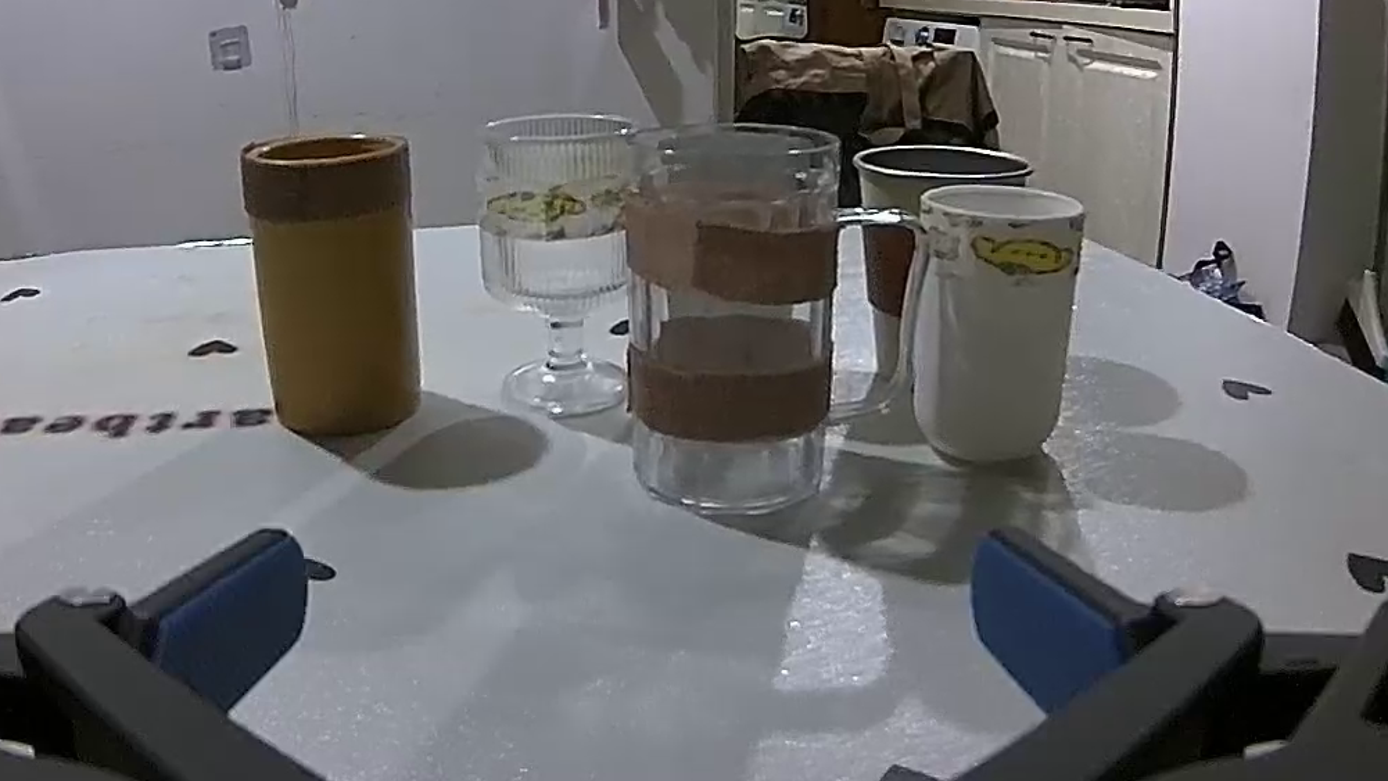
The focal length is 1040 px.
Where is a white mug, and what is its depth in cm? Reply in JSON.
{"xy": [990, 343], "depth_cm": 35.5}
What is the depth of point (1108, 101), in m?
2.078
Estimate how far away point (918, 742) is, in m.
0.229
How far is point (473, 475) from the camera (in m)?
0.380
